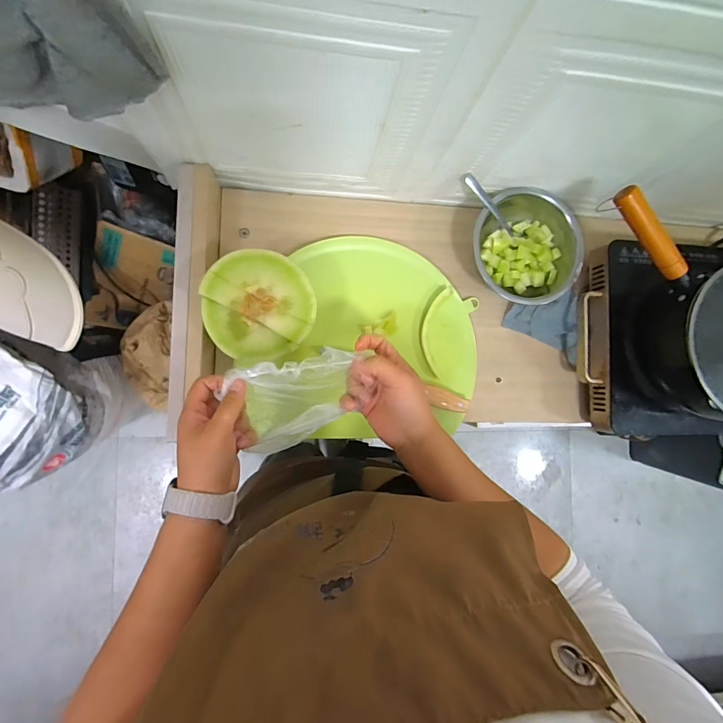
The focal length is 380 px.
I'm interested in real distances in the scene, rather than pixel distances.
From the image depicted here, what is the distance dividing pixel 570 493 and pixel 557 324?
1.160m

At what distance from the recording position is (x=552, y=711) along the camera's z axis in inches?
6.84

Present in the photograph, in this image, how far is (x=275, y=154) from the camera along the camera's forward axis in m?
0.475

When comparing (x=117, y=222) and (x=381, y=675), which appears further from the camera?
(x=117, y=222)

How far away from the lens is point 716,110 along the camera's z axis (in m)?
0.407

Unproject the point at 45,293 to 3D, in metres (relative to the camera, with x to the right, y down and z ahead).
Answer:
(-0.353, -0.076, 0.423)

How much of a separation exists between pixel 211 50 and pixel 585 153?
0.444 m

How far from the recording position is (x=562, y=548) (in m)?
0.357

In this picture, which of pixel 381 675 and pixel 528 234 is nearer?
pixel 381 675

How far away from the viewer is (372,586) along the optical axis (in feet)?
0.730

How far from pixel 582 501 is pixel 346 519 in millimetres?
1480

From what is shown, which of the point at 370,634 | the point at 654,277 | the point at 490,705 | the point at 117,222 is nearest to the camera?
the point at 490,705

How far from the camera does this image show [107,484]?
1264 millimetres

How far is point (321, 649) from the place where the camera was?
19.4 centimetres

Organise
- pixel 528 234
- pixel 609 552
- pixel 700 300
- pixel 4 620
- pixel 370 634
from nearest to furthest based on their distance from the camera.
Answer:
1. pixel 370 634
2. pixel 700 300
3. pixel 528 234
4. pixel 4 620
5. pixel 609 552

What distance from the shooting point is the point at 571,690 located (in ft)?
0.611

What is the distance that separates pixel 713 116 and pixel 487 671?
578 mm

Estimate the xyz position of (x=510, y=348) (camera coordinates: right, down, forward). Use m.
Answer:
(0.228, -0.019, 0.582)

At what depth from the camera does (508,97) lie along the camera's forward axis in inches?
14.44

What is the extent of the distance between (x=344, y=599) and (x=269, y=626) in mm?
45

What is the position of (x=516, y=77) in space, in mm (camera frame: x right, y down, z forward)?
(140, -257, 342)

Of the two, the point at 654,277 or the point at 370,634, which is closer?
the point at 370,634

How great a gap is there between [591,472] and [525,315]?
1.189m
